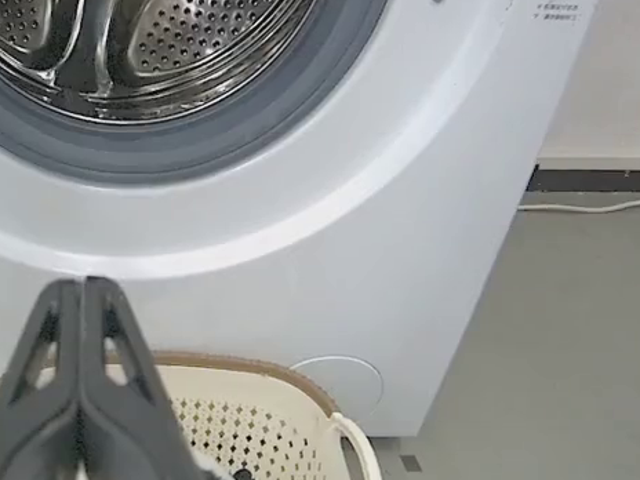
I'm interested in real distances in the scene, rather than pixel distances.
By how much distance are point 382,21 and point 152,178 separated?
19.4 cm

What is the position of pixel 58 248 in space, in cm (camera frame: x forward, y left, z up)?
(51.9, 20.7, -0.7)

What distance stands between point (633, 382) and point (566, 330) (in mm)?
96

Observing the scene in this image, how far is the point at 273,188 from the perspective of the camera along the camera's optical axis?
0.543 metres

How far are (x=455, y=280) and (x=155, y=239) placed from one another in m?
0.251

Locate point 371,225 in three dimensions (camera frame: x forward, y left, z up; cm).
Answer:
(56.4, -3.6, 1.1)

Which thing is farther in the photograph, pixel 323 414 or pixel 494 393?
pixel 494 393

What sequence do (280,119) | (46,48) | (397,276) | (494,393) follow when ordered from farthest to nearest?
(494,393), (46,48), (397,276), (280,119)

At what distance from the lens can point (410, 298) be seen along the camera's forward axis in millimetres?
618

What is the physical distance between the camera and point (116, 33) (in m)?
0.776

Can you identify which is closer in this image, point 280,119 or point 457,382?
point 280,119

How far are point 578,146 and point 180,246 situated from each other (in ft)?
2.906

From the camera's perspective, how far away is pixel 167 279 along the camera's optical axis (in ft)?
1.792

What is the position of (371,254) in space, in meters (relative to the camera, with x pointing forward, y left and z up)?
(0.581, -0.038, -0.012)

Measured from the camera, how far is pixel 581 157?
4.159 feet

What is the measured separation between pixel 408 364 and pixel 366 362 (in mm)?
41

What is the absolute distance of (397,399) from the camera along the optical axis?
69.4cm

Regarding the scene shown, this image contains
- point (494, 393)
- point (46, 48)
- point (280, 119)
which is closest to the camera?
point (280, 119)

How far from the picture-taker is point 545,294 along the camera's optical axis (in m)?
1.045

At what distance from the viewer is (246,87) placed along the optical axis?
0.514 m

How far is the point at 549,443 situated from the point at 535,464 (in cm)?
3.8

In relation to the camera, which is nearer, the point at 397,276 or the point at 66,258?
the point at 66,258

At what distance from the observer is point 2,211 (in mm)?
491
